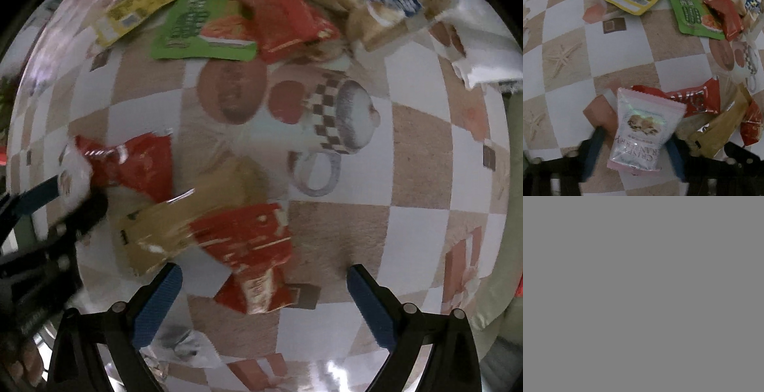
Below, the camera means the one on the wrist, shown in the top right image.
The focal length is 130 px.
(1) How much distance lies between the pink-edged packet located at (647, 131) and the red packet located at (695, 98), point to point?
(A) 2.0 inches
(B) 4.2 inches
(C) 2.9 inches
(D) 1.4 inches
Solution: A
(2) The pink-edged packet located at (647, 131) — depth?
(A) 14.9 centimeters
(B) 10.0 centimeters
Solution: B
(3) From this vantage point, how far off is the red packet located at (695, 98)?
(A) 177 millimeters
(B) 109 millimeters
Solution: B
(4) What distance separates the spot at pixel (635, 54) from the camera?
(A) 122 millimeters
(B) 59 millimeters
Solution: A
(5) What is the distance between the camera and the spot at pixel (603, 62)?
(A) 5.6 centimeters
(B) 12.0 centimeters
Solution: B
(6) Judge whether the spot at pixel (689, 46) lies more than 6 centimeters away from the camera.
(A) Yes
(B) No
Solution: A
